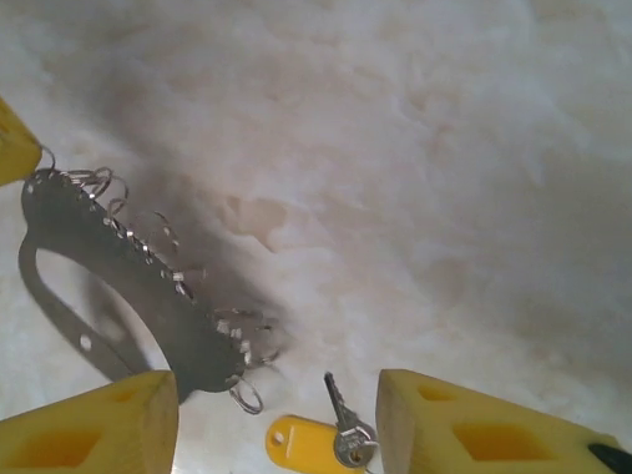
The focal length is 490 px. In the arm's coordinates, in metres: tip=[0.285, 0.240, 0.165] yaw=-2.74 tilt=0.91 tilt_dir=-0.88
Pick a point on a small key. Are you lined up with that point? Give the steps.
Small key: pixel (355, 439)
Spot straight below the gripper: (390, 406)
Error right in the image ≈ -0.017 m
Error up in the image ≈ -0.014 m
Image right, in the arm's axes = (cos(yaw), sin(yaw)) = (cos(-2.74), sin(-2.74)) = (-0.920, -0.391)
Image up, in the arm's axes = (-sin(yaw), cos(yaw)) = (0.391, -0.920)
Move = error right · image right + error up · image up = -0.017 · (-0.920, -0.391) + (-0.014) · (0.391, -0.920) = (0.010, 0.020) m
Goal = tip + move = (0.285, 0.240) + (0.010, 0.020) = (0.295, 0.260) m
Distance to move = √(0.010² + 0.020²) = 0.022 m
Lined up (within 0.02 m)? 0.022 ≥ 0.02, so no
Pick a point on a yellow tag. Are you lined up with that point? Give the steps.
Yellow tag: pixel (297, 440)
Spot straight below the gripper: (390, 406)
Error right in the image ≈ -0.044 m
Error up in the image ≈ -0.015 m
Image right, in the arm's axes = (cos(yaw), sin(yaw)) = (cos(-2.74), sin(-2.74)) = (-0.920, -0.391)
Image up, in the arm's axes = (-sin(yaw), cos(yaw)) = (0.391, -0.920)
Move = error right · image right + error up · image up = -0.044 · (-0.920, -0.391) + (-0.015) · (0.391, -0.920) = (0.035, 0.031) m
Goal = tip + move = (0.285, 0.240) + (0.035, 0.031) = (0.320, 0.271) m
Distance to move = √(0.035² + 0.031²) = 0.047 m
Lined up (within 0.02 m)? 0.047 ≥ 0.02, so no
